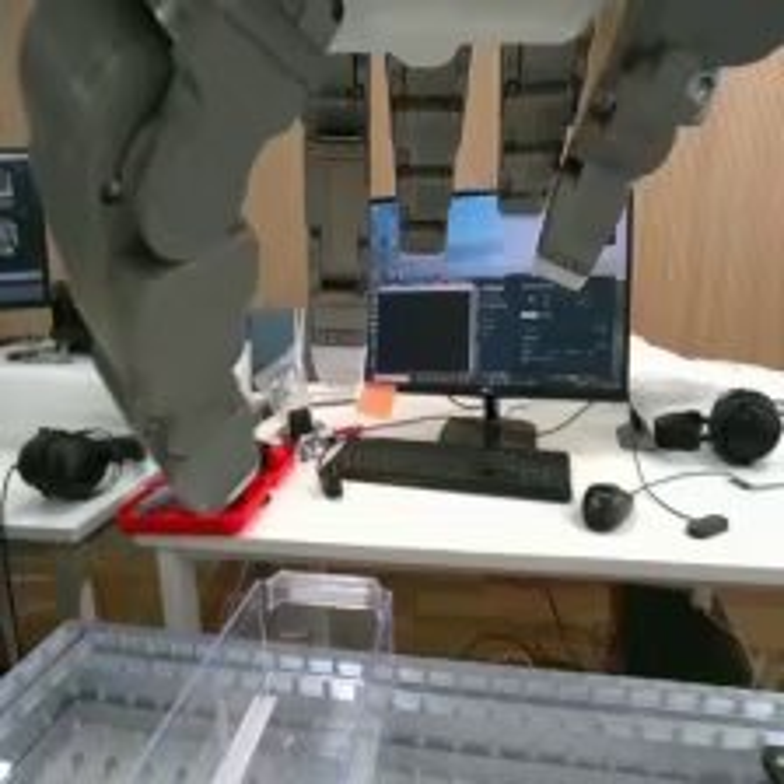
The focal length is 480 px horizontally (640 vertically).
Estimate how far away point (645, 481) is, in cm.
83.1
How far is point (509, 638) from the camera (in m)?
1.745
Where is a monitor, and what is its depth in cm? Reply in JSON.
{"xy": [22, 236], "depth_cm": 131.9}
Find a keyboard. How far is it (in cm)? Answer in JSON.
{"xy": [533, 474], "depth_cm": 83.2}
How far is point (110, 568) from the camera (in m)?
2.214
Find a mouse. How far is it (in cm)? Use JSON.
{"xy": [607, 509], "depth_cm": 68.7}
